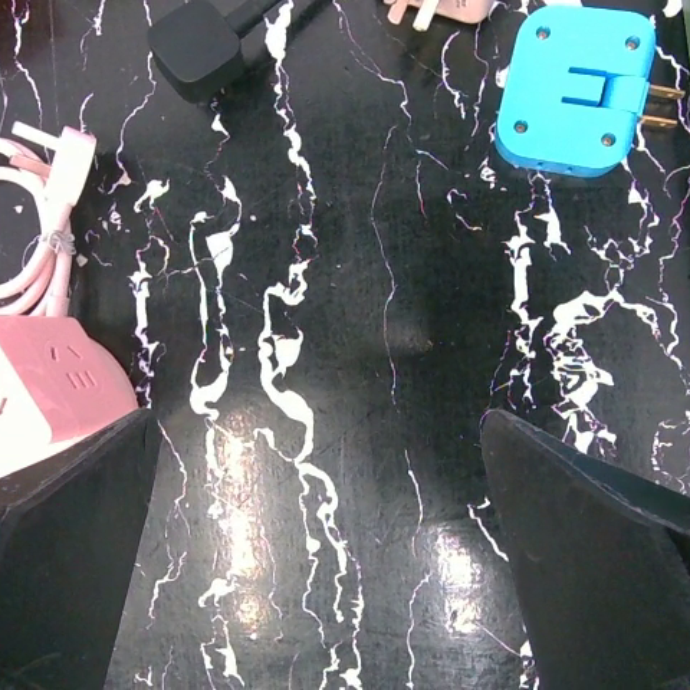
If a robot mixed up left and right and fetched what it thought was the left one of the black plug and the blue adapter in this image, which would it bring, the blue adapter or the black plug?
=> the blue adapter
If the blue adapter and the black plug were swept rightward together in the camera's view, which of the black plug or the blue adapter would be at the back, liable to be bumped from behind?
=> the black plug
